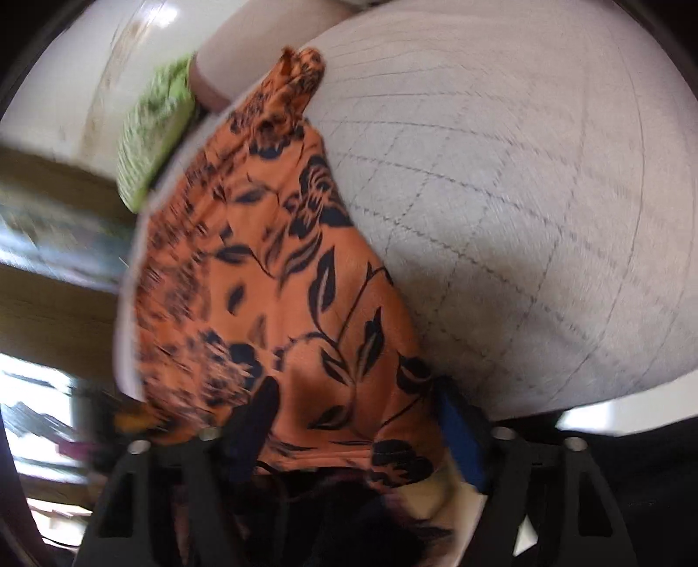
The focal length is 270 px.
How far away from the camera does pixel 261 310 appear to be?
162mm

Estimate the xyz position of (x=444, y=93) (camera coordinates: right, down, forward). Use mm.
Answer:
(59, -139, 125)

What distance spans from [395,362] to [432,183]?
0.09 metres

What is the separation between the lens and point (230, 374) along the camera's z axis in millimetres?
167

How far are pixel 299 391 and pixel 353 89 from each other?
0.25 m

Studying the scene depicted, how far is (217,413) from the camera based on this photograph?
17.9cm

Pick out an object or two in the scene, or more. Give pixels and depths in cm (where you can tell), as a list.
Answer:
- green cloth [153,131]
- mat [524,218]: 9.1 cm

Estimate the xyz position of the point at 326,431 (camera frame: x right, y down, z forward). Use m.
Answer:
(-0.013, 0.062, 0.124)

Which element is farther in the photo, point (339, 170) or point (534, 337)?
point (339, 170)

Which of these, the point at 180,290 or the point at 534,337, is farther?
the point at 180,290

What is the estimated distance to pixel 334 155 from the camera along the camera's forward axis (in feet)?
0.56

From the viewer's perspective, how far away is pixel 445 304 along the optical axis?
10.6cm

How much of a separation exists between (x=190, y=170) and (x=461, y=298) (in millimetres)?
442

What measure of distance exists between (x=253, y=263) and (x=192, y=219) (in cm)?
18.0

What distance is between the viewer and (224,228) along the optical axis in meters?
0.21

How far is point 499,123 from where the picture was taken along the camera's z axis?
0.329 feet

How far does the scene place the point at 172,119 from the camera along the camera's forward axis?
451 millimetres

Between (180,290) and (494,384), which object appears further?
(180,290)
